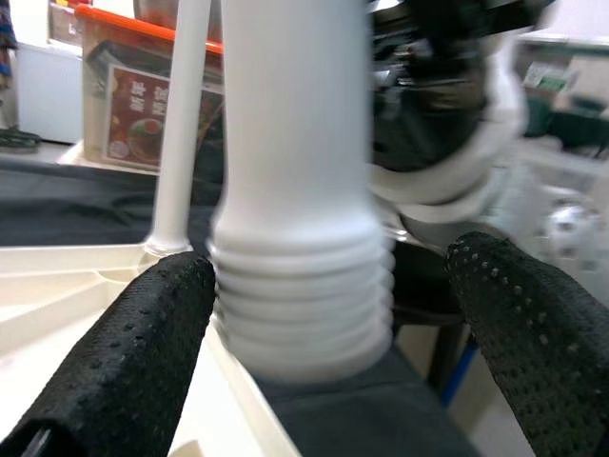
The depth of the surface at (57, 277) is 35.9 cm.
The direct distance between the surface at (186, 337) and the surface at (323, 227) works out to 3.7 cm.
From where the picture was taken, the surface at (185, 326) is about 7.7 cm away.
